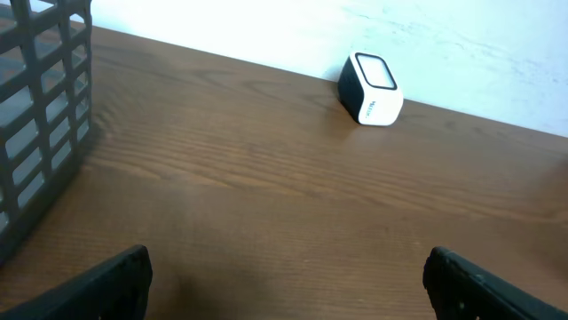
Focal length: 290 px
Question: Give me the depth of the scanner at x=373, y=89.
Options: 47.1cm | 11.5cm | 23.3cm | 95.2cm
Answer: 47.1cm

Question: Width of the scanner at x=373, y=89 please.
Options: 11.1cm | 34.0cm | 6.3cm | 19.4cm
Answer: 11.1cm

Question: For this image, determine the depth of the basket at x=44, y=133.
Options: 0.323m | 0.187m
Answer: 0.187m

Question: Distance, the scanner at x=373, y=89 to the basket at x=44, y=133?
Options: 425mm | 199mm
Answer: 425mm

